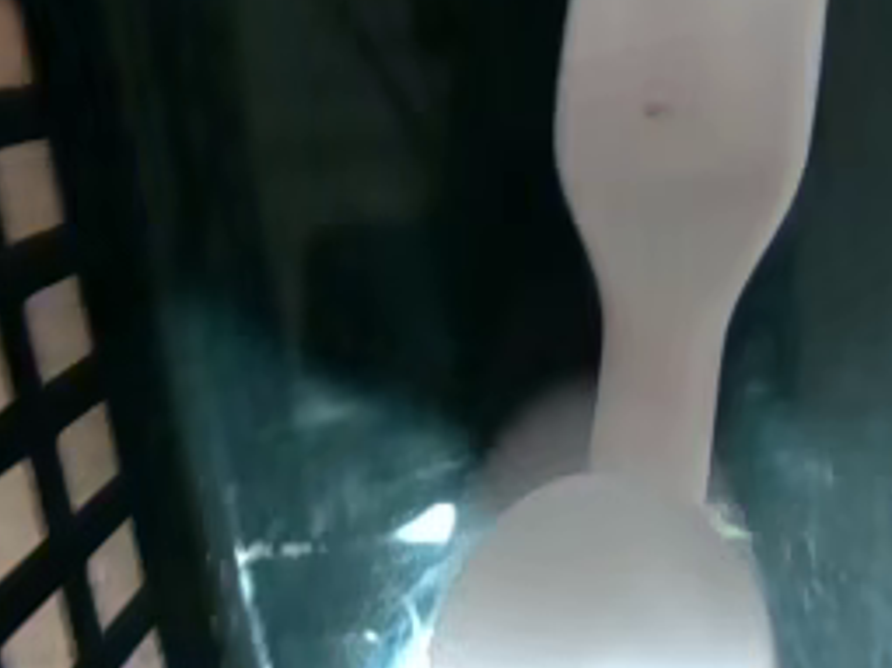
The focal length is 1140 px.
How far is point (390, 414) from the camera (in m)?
0.125
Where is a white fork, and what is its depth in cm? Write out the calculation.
Pixel: (694, 36)
Edges: (559, 113), (805, 143)
Size in the image = √((805 − 559)² + (143 − 113)²) = 248 px
Actual size ≈ 2.5 cm
Depth = focal length × actual size / size in the image = 1140 × 2.5 / 248 = 11.5 cm
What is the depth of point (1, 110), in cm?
9.6
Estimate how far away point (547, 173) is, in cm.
11.8
